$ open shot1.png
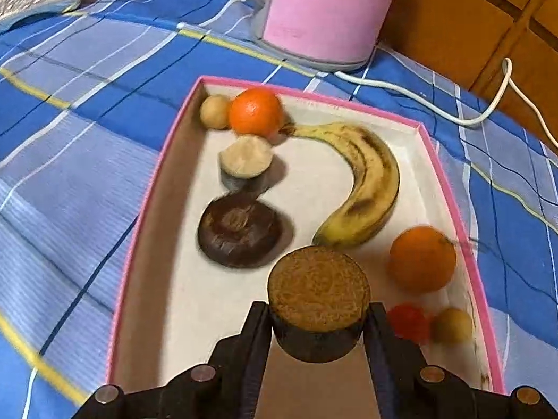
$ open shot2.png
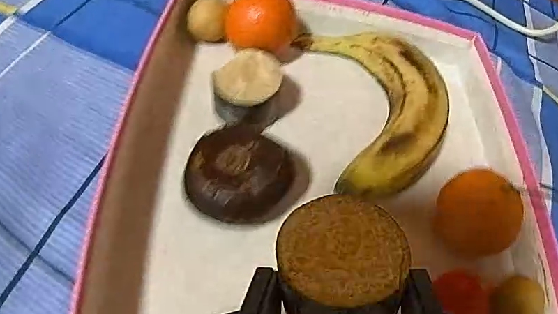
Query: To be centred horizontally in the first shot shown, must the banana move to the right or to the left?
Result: left
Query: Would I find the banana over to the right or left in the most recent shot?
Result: right
